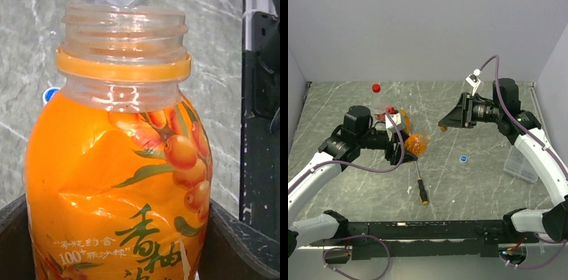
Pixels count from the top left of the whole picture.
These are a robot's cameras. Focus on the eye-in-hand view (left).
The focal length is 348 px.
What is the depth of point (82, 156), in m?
0.092
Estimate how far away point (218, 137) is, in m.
0.460
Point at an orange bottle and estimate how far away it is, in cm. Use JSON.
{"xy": [117, 197], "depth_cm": 9.4}
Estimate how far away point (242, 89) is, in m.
0.501
